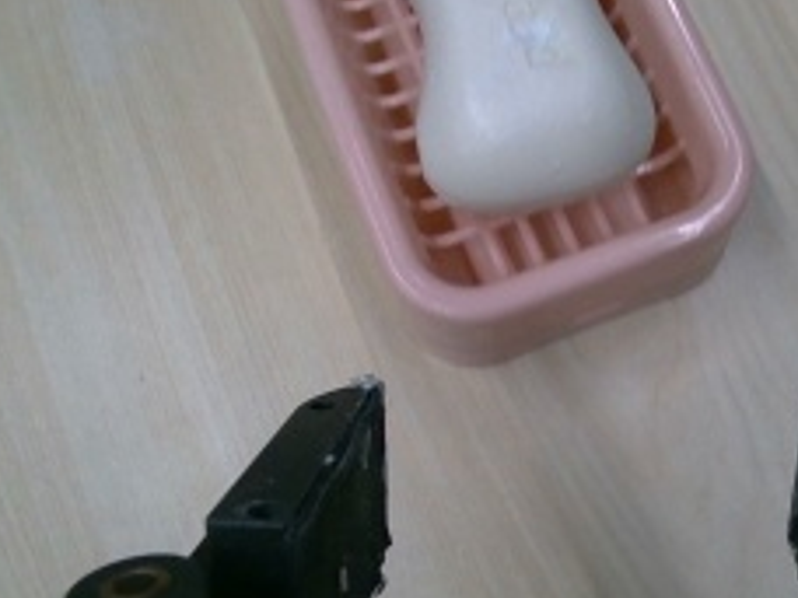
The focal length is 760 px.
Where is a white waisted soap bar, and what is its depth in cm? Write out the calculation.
Position in the image: (537, 127)
Edges: (426, 90), (635, 69)
Apparent size = sqrt((635 - 426)^2 + (90 - 69)^2) = 210 px
True size: about 4.3 cm
Depth = focal length * true size / apparent size = 760 * 4.3 / 210 = 15.6 cm
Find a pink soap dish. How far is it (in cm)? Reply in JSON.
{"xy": [509, 281], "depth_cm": 15.9}
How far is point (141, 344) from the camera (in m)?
0.190
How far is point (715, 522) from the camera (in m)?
0.179
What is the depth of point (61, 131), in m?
0.203
